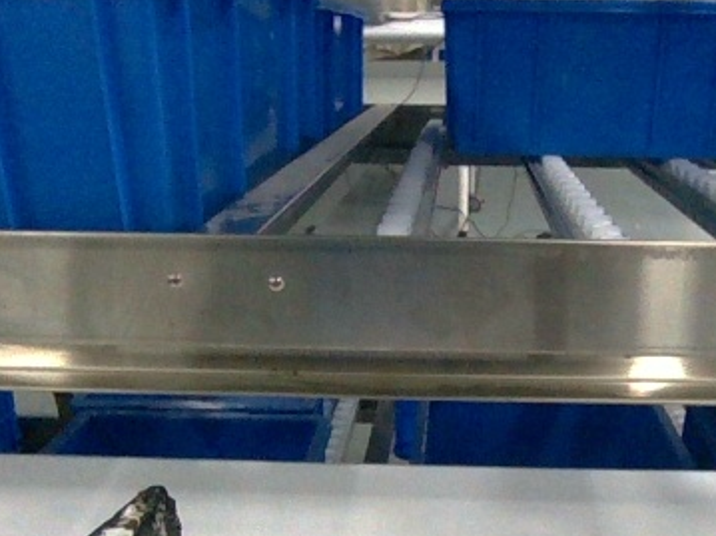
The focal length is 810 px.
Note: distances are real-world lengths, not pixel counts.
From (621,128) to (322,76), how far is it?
352 mm

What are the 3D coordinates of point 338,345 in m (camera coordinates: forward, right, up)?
(0.467, -0.011, -0.045)

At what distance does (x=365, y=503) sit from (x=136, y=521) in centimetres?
43.6

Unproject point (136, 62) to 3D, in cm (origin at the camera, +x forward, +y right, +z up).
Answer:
(44.9, -11.6, 10.8)

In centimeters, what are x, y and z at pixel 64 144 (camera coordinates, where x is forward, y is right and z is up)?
(46.8, -16.0, 6.7)

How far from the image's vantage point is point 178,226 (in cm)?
48.4

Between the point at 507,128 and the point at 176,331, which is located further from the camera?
the point at 507,128

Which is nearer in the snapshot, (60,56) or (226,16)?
(60,56)

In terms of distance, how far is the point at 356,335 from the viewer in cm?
46.4

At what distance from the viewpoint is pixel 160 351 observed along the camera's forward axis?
479 millimetres

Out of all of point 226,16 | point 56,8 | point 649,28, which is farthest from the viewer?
point 649,28

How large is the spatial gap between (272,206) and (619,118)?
0.523 metres

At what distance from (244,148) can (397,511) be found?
27.7 centimetres

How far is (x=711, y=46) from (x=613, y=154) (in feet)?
0.505

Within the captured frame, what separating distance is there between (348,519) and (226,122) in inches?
10.70

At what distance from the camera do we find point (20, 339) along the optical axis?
482 mm

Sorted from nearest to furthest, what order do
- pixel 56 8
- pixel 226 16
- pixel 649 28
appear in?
pixel 56 8, pixel 226 16, pixel 649 28

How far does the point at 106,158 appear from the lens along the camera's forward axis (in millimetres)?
465

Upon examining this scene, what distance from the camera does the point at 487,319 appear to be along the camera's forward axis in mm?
450

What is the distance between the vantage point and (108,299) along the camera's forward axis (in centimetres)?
47.1

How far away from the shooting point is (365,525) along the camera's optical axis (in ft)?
1.606

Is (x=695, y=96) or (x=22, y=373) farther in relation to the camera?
(x=695, y=96)

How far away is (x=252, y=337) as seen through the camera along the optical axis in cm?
47.1
